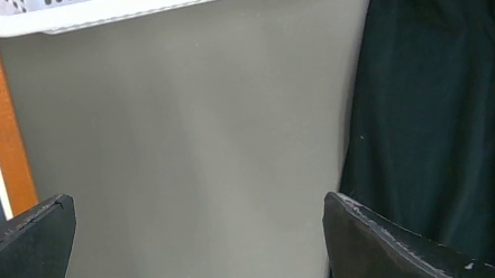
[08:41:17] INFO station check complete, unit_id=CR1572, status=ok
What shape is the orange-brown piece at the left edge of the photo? The visible part is a long, narrow strip with straight sides.
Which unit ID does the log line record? CR1572
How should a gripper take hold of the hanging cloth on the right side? Pinch a fold of the fabric gently and move slowly so it doesn't snag.
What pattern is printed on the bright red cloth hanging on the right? The cloth is dark green and plain, not red.
The spot at pixel <15, 160>, left or right of the fingertips, and how much? A rough figure will do. 14 centimetres left
